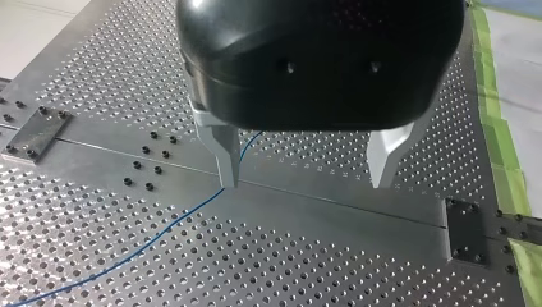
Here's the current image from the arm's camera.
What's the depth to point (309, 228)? 522 mm
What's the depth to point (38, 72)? 642 mm
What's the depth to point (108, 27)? 741 mm
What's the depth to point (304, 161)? 593 mm
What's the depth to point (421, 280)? 495 mm
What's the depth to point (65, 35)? 710 mm
